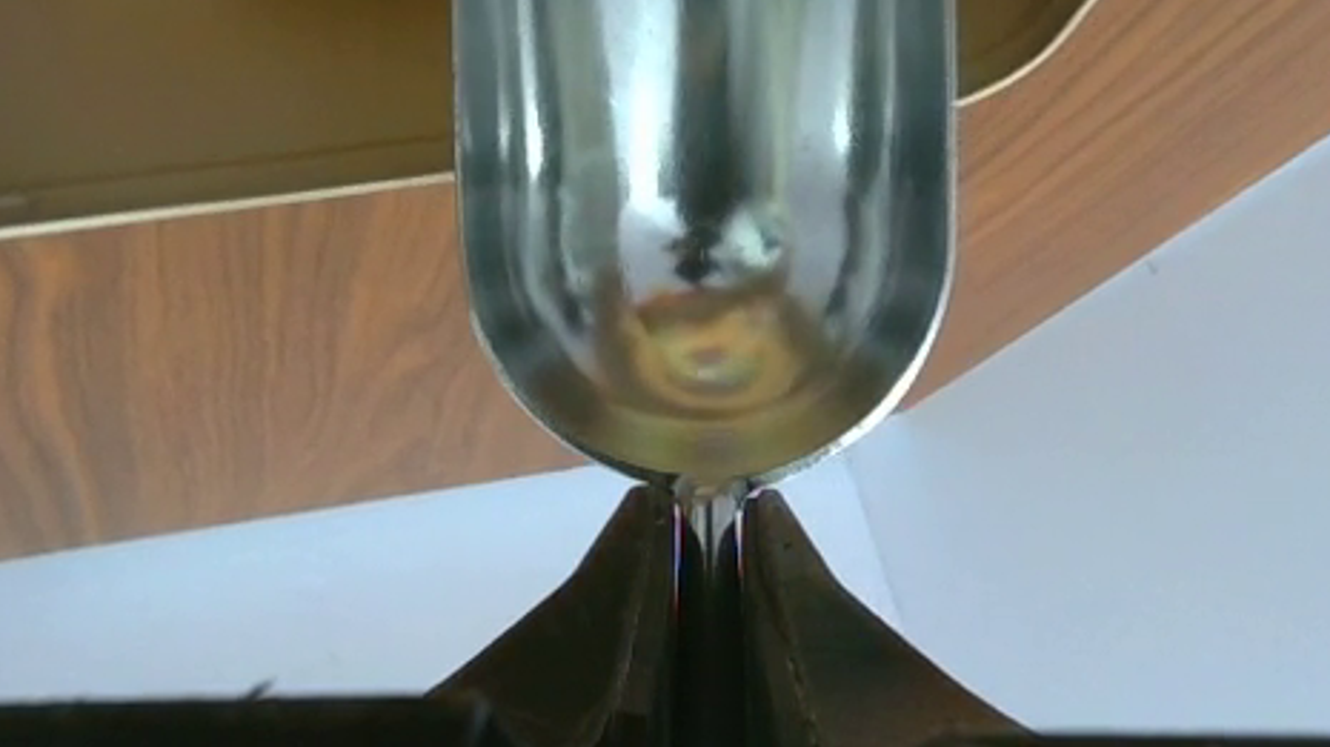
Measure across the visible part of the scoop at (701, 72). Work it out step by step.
Real size ≈ 5.0 cm
Edge pixels: (456, 72), (951, 72)
Size in pixels = 951 - 456 = 495 px
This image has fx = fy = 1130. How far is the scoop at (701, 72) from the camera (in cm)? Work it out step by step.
Depth = focal length · real size / size in pixels = 1130 · 5.0 / 495 = 11.4 cm
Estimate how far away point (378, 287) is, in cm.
32.7
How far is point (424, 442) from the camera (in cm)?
47.3
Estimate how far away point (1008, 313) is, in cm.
54.4
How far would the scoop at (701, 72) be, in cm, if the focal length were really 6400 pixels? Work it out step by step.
Depth = focal length · real size / size in pixels = 6400 · 5.0 / 495 = 64.6 cm
